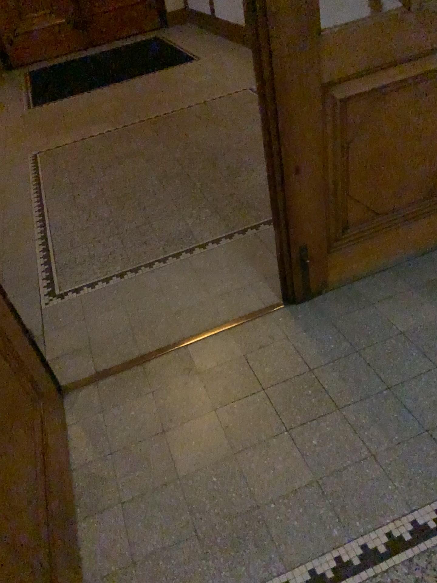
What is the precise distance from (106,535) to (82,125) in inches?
165

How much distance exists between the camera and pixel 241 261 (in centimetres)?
249

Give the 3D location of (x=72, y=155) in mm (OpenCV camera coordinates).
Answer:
(-1249, -1126, 4160)

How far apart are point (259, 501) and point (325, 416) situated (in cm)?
38

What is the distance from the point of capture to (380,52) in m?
1.63

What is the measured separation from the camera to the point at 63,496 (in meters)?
1.46

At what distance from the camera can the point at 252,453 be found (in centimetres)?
162

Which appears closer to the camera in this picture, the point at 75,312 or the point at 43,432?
the point at 43,432

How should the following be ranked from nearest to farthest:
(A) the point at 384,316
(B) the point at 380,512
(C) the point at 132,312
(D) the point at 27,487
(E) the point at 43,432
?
(D) the point at 27,487 → (B) the point at 380,512 → (E) the point at 43,432 → (A) the point at 384,316 → (C) the point at 132,312

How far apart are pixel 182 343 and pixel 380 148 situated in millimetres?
1132

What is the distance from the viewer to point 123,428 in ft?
5.90

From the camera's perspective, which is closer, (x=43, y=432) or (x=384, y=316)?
(x=43, y=432)

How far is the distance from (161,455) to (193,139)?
9.50ft

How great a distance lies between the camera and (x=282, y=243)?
77.1 inches

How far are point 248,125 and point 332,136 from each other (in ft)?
7.73

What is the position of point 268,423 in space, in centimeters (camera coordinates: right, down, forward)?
(18, 49, 170)

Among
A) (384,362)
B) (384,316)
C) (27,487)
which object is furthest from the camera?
(384,316)

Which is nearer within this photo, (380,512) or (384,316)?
(380,512)

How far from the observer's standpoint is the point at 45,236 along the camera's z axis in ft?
10.2

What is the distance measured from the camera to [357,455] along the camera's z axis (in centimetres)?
155

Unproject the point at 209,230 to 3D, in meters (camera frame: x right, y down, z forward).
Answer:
(-0.05, -0.32, 2.80)

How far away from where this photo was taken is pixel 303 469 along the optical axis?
1.54m

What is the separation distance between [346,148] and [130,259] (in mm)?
1379
